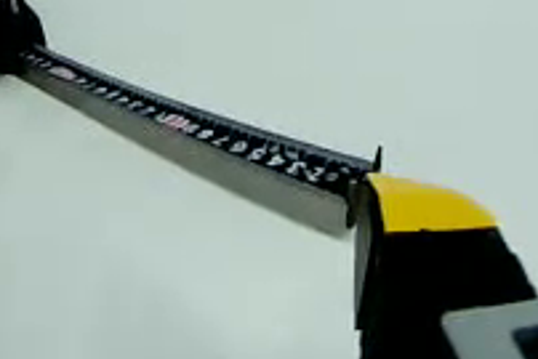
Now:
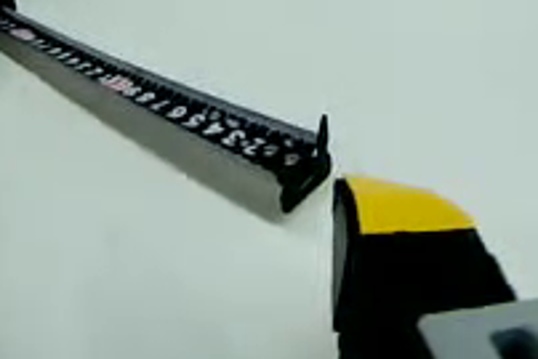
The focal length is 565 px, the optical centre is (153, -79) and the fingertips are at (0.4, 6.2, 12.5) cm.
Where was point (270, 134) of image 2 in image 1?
[328, 164]
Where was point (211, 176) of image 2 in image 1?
[274, 203]
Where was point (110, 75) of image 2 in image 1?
[165, 114]
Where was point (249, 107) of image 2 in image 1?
[305, 140]
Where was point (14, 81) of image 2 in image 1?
[54, 116]
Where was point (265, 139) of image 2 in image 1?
[324, 168]
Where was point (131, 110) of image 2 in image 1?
[189, 145]
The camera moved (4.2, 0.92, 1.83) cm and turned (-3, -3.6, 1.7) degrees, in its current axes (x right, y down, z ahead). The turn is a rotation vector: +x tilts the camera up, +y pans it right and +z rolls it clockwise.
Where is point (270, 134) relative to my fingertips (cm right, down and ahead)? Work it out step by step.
In image 1: (328, 164)
Lens distortion: too large to triangulate
Depth ≈ 17.2 cm
Right of the camera ≈ 3.8 cm
Down from the camera ≈ 7.0 cm
From the fingertips = (right, down, depth) − fingertips = (3.8, 7.0, 17.2) − (0.4, 6.2, 12.5) = (3.4, 0.8, 4.7) cm
Is that point where the fingertips would close? no
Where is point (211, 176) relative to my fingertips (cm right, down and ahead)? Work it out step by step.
In image 1: (274, 203)
Lens distortion: too large to triangulate
Depth ≈ 18.1 cm
Right of the camera ≈ 2.0 cm
Down from the camera ≈ 8.9 cm
From the fingertips = (right, down, depth) − fingertips = (2.0, 8.9, 18.1) − (0.4, 6.2, 12.5) = (1.6, 2.7, 5.6) cm
Is that point where the fingertips would close? no
